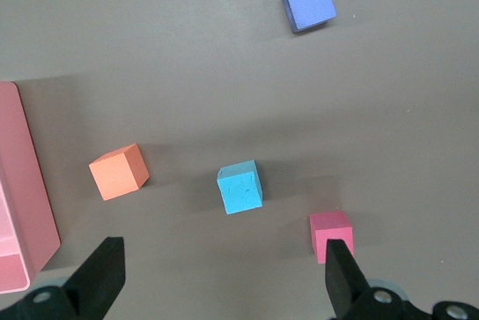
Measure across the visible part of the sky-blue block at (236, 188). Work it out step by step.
Actual size ≈ 6.1 cm
Endpoints: (221, 192), (260, 182)
Size in pixels = √((260 − 221)² + (192 − 182)²) = 40 px
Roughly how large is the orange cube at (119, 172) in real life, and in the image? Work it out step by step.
Actual size ≈ 7.7 cm
Endpoints: (96, 182), (143, 163)
Size in pixels = √((143 − 96)² + (182 − 163)²) = 51 px
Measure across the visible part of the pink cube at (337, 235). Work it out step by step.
Actual size ≈ 6.5 cm
Endpoints: (311, 239), (352, 234)
Size in pixels = √((352 − 311)² + (239 − 234)²) = 41 px
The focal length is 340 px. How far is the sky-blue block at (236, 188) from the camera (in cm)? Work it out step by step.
Distance from the camera = focal length × actual size / size in pixels = 340 × 6.1 / 40 = 51.9 cm
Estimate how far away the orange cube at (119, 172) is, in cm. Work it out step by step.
Distance from the camera = focal length × actual size / size in pixels = 340 × 7.7 / 51 = 51.3 cm
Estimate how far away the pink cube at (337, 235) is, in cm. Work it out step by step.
Distance from the camera = focal length × actual size / size in pixels = 340 × 6.5 / 41 = 53.9 cm
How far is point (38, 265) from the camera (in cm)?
52.8
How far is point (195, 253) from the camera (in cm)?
60.9
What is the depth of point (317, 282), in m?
0.62
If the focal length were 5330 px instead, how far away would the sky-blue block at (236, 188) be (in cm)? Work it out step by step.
Distance from the camera = focal length × actual size / size in pixels = 5330 × 6.1 / 40 = 812.8 cm
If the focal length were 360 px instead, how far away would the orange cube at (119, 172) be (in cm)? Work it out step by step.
Distance from the camera = focal length × actual size / size in pixels = 360 × 7.7 / 51 = 54.4 cm
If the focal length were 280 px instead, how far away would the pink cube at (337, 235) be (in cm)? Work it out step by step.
Distance from the camera = focal length × actual size / size in pixels = 280 × 6.5 / 41 = 44.4 cm
